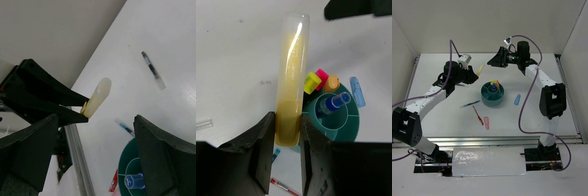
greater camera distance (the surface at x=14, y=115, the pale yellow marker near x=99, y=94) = the surface at x=14, y=115
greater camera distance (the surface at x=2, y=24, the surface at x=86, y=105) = the surface at x=2, y=24
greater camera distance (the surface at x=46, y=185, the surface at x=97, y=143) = the surface at x=46, y=185
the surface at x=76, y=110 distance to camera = 0.718 meters
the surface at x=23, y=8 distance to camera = 0.589 meters
